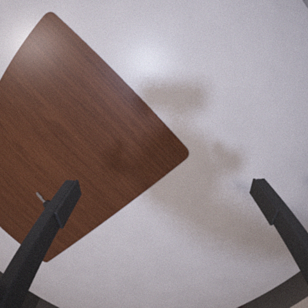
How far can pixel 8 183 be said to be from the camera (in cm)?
27.1

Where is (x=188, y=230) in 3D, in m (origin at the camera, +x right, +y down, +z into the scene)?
(0.056, 0.126, 0.299)

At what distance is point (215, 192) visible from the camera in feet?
0.882

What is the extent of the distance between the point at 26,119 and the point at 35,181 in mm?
100

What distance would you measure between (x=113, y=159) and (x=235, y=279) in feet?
1.319

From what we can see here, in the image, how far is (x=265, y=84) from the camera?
0.682ft

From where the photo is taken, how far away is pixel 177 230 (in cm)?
29.9

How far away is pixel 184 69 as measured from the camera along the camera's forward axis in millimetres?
206

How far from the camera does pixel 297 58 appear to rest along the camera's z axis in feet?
0.624

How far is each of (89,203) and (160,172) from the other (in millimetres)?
120

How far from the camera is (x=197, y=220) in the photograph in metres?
0.290

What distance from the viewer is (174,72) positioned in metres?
0.208

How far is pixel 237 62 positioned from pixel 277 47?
6.5 centimetres

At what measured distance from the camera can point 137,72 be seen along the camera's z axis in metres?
0.208

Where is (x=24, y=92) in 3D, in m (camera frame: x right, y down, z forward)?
(-0.175, -0.082, 0.213)

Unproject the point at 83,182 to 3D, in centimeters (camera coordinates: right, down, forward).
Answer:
(-10.2, 4.1, 26.4)

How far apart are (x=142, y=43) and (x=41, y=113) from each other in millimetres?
156
